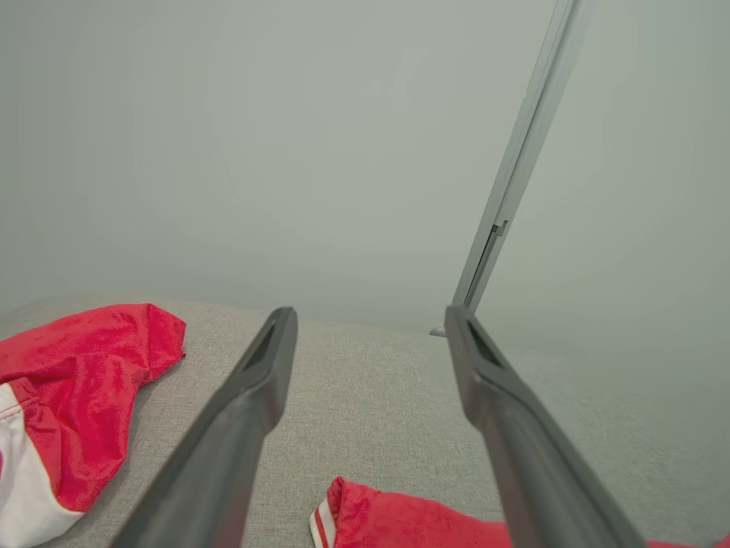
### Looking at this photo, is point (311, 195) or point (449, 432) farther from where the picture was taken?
Of the two, point (311, 195) and point (449, 432), the farther is point (311, 195).

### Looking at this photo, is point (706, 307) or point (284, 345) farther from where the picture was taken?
Of the two, point (706, 307) and point (284, 345), the farther is point (706, 307).

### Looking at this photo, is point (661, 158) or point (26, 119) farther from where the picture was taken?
Of the two, point (661, 158) and point (26, 119), the farther is point (661, 158).

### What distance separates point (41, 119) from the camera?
Relative to the camera, point (41, 119) sits at a depth of 0.604 m.

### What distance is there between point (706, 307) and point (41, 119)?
From point (706, 307) to point (41, 119) it is 1.419 m.

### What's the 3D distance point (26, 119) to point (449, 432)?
Measured in 3D, the distance from point (26, 119) to point (449, 432) is 0.782 m.

